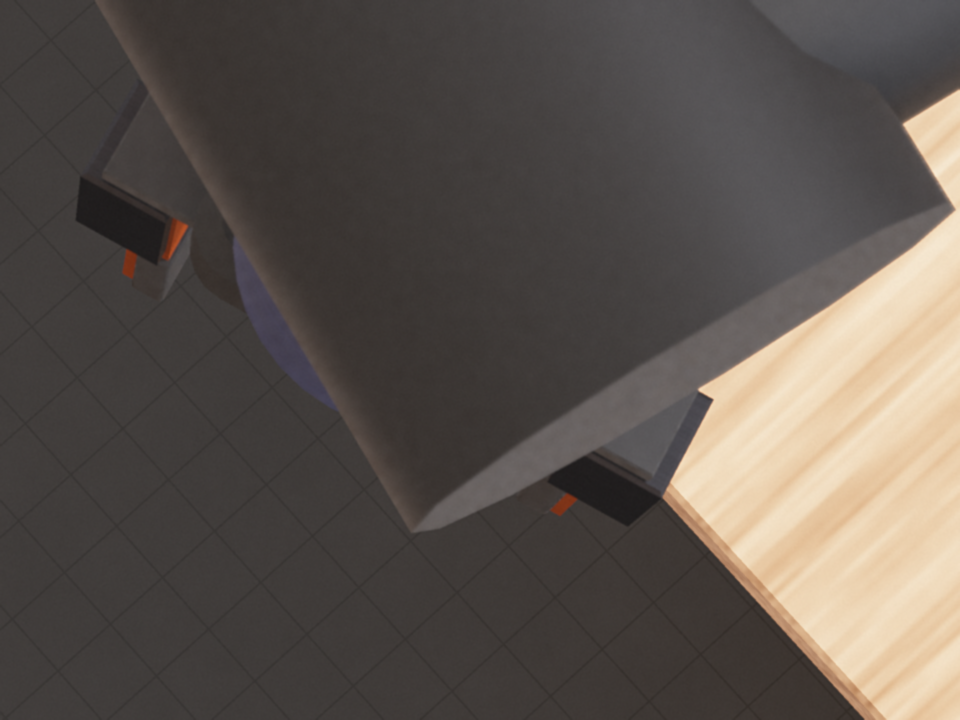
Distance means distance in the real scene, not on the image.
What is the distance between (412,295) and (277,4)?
48 millimetres

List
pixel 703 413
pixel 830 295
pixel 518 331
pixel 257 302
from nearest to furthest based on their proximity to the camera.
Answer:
pixel 518 331 < pixel 830 295 < pixel 257 302 < pixel 703 413

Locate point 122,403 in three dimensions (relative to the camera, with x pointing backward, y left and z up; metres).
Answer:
(-1.889, 0.181, -0.022)

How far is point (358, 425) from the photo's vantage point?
1.922 feet

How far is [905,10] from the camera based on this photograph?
56.9cm

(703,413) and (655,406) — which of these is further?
(703,413)

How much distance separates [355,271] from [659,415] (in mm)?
199

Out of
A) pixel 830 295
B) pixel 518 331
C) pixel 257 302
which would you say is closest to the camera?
pixel 518 331

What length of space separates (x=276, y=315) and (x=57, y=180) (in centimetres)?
123.5

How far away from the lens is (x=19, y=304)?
189.6cm

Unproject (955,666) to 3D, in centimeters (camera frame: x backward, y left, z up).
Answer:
(-106.2, -13.5, -8.7)

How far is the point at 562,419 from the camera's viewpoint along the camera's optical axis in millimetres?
553

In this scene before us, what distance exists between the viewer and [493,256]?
55.0 cm

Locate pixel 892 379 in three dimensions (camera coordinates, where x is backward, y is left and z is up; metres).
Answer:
(-1.073, -0.118, -0.006)

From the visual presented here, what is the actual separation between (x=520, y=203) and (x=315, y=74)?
3.8 cm

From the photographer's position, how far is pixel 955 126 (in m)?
1.08

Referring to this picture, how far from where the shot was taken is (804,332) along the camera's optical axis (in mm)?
1074

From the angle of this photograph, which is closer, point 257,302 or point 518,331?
point 518,331

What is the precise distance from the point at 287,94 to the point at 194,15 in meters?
0.02

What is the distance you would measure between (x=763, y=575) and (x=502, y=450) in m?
0.52

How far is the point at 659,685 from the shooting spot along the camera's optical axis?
73.64 inches

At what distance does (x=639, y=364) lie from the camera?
54.3cm

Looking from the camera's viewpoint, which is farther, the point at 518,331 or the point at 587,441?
the point at 587,441
